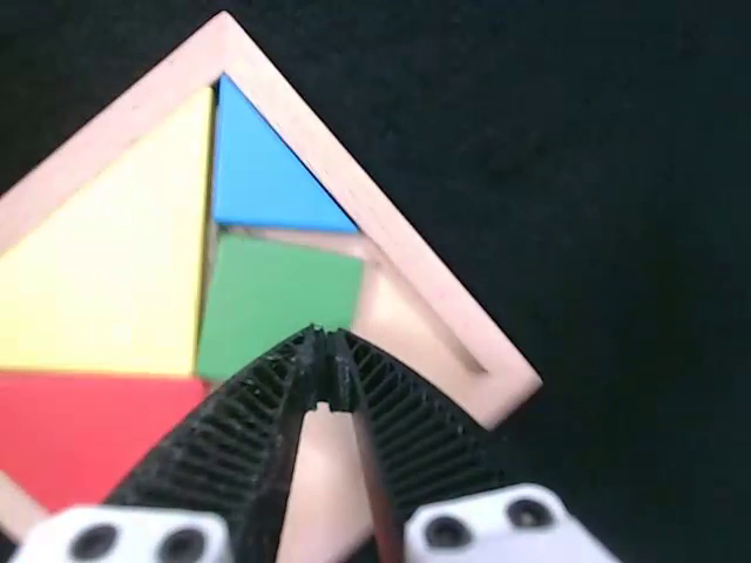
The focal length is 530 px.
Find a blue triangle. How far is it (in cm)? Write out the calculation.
Location: (264, 164)
Edges: (213, 219), (293, 151)
Size in pixels = √((293 − 213)² + (219 − 151)²) = 105 px
Actual size ≈ 2.5 cm
Distance = focal length × actual size ÷ size in pixels = 530 × 2.5 ÷ 105 = 12.6 cm
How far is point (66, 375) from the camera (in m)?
0.127
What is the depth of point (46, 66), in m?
0.124
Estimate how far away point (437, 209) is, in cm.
13.8
